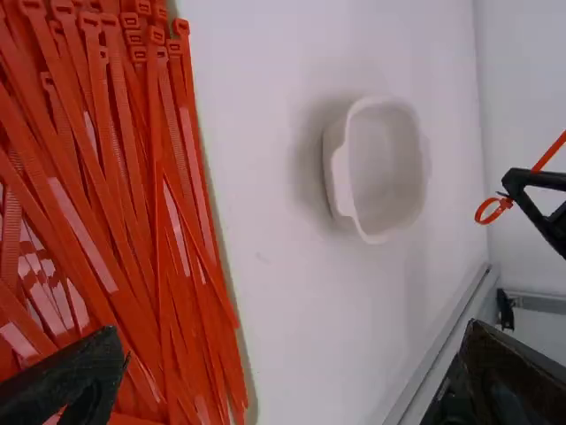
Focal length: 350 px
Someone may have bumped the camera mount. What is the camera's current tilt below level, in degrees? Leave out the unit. 42
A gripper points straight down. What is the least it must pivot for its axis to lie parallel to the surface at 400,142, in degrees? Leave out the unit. 17
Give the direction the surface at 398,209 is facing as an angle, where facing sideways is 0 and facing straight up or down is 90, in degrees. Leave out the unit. 12
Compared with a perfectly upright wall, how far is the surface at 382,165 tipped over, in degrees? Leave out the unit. 87
